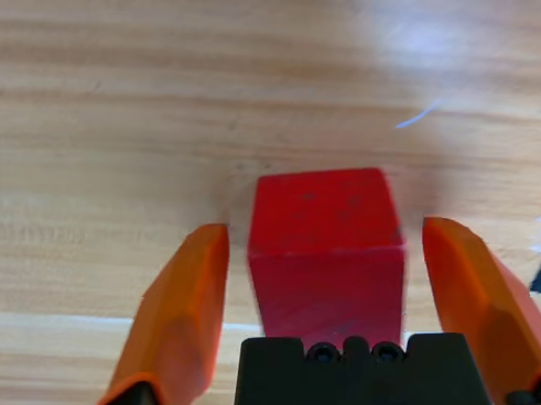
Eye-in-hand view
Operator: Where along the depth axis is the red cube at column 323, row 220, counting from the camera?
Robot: I'd estimate 118 mm.
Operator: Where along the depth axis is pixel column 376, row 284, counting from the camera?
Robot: I'd estimate 110 mm.
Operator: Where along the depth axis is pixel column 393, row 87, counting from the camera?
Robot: I'd estimate 122 mm.
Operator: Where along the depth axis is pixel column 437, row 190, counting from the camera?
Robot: I'd estimate 139 mm.
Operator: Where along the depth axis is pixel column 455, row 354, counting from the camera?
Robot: I'd estimate 67 mm.
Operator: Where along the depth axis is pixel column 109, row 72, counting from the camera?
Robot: I'd estimate 125 mm.
